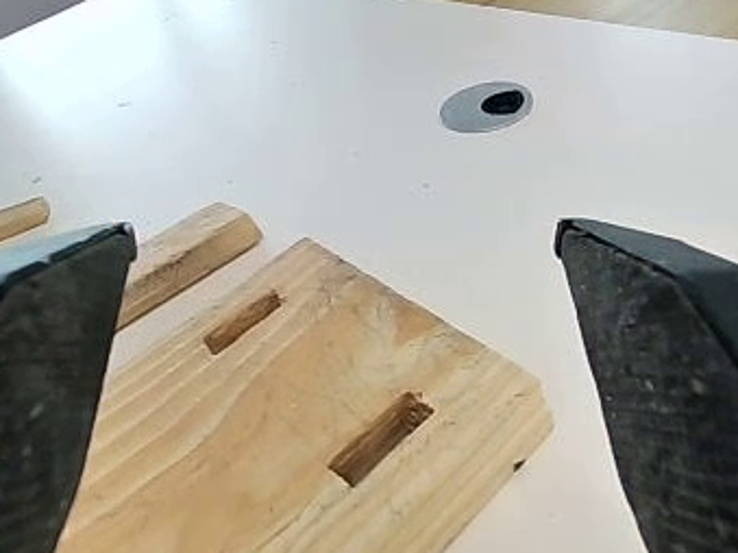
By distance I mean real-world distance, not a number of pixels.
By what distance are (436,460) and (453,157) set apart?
0.206 m

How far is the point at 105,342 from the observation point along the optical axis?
0.090 meters

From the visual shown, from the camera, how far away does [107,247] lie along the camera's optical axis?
0.299 feet

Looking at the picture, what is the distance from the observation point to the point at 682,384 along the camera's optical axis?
7.1 cm

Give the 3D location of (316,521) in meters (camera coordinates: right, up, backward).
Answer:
(-0.014, -0.065, -0.183)

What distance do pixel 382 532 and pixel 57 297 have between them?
0.422 ft

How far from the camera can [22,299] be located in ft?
0.224

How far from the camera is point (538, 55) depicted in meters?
0.414

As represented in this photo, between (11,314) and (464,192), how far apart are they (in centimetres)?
28.2

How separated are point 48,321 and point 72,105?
1.852 ft

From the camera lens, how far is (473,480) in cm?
19.5

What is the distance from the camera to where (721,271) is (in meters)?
0.072

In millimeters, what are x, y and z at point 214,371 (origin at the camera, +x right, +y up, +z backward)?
(-54, -33, -230)

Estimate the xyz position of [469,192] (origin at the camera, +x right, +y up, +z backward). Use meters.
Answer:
(0.050, 0.042, -0.331)

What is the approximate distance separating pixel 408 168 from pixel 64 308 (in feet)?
0.973

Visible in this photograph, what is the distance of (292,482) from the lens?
0.630 feet

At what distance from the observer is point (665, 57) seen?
0.371 metres
